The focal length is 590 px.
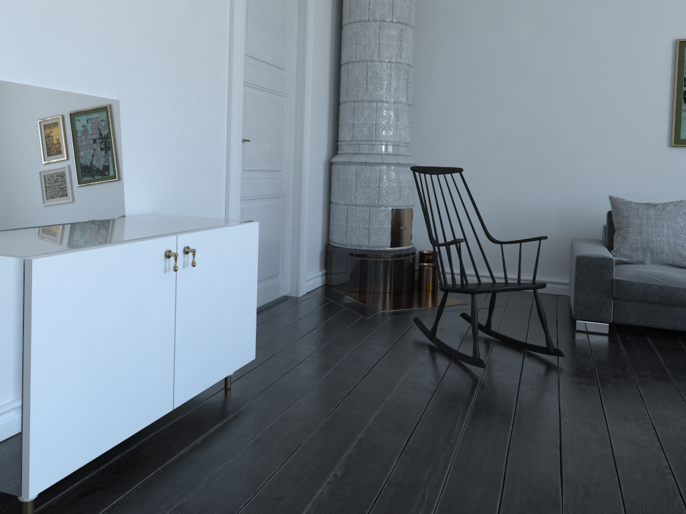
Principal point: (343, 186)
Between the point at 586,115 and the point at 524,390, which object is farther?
the point at 586,115

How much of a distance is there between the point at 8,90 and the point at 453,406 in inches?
81.9

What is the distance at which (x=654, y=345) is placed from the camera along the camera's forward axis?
345cm

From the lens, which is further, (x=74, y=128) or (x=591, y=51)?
(x=591, y=51)

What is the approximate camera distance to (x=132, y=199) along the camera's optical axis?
265 centimetres

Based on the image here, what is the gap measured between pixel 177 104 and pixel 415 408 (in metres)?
1.80

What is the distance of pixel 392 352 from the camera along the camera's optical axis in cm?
315

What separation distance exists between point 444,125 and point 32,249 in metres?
4.07

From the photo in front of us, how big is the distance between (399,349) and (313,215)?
1686 millimetres

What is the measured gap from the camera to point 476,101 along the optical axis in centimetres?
498

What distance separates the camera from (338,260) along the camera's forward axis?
472 cm

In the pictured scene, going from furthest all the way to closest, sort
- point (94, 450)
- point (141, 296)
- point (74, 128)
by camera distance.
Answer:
point (74, 128)
point (141, 296)
point (94, 450)

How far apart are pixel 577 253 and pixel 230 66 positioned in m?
2.45

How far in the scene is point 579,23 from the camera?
4703mm

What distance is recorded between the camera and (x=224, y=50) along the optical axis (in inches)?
131

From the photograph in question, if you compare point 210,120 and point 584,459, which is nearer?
point 584,459

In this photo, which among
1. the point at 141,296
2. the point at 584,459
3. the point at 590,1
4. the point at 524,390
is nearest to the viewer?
the point at 141,296

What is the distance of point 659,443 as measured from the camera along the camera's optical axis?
7.16 ft

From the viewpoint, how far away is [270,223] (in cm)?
407

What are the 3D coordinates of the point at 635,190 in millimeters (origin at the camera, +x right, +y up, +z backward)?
(2276, -29, -4592)

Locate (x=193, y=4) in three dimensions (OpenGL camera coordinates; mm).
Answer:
(-764, 936, -3025)

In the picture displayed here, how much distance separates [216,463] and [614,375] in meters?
2.00

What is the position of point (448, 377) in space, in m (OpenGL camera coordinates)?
(0.50, -0.91, -2.81)
